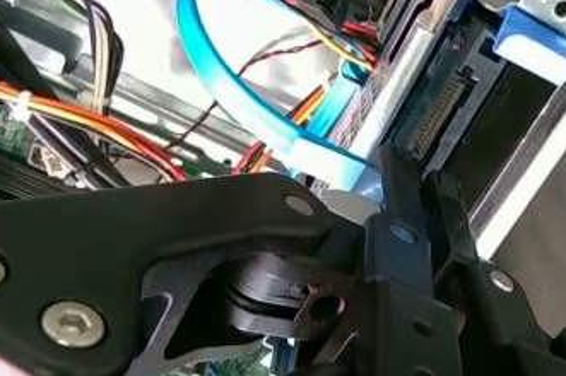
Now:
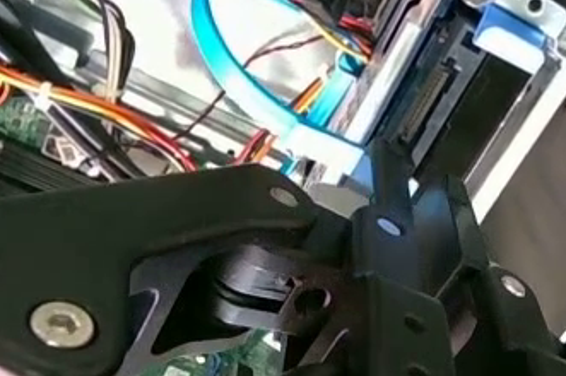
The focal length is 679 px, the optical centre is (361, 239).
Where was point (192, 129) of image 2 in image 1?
[186, 137]
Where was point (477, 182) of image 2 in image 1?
[496, 202]
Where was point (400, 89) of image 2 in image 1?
[410, 100]
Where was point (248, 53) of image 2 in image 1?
[245, 58]
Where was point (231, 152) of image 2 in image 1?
[228, 162]
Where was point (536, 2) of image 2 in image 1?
[563, 5]
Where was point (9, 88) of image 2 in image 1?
out of view
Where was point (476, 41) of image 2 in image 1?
[496, 49]
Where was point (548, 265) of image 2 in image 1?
[564, 285]
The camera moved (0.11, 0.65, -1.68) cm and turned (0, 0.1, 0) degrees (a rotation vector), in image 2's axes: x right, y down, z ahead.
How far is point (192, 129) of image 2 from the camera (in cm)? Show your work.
In image 1: (186, 137)
Lens distortion: small
Without the rotation = (186, 137) rotated by (0, -0.1, 0) degrees = (185, 137)
Disparity in y = 137 - 129 = 8 px, too small to triangulate
Depth by eye ≈ 33.7 cm
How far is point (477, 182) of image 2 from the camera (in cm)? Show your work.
In image 1: (496, 202)
Lens distortion: small
Without the rotation = (496, 202) rotated by (0, -0.1, 0) degrees = (495, 202)
Disparity in y = 202 - 182 = 20 px
Pixels from centre = 202 - 239 = -37 px
Depth = (focal length × move down - pixels from centre × move ahead) / disparity = (679 × 0.65 - (-37) × (-1.68)) / 20 = (441.35 - 62.16) / 20 = 379.19 / 20 = 19.0 cm
